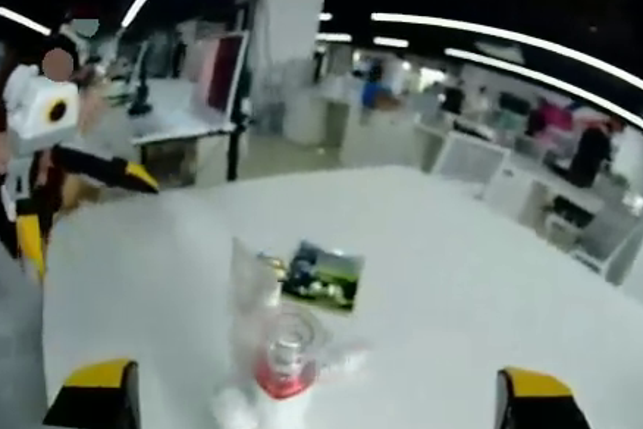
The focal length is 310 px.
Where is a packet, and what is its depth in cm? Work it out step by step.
Location: (323, 275)
Edges: (287, 266), (358, 286)
Apparent span = √((358 − 287)² + (286 − 266)²) = 74 px
Actual span ≈ 11.7 cm
Depth = focal length × actual span / apparent span = 310 × 11.7 / 74 = 49.0 cm
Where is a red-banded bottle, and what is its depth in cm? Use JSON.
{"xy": [282, 395], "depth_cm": 18.7}
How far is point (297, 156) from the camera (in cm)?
350.8
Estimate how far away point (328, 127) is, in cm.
379.4
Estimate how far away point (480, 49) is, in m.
3.175
